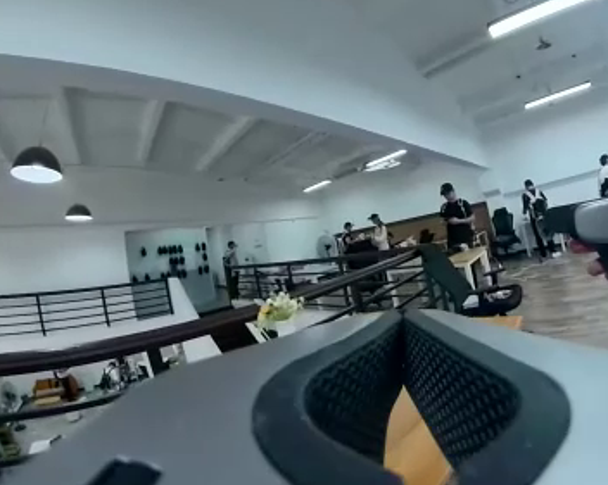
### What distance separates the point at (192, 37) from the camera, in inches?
About 51.7 inches.

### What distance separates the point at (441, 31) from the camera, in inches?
About 93.7 inches.

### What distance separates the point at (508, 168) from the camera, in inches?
About 175.0 inches.

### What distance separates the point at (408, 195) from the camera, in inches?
About 237.8 inches.

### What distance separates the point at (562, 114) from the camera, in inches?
About 126.1 inches.

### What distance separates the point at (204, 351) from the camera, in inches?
About 188.5 inches.

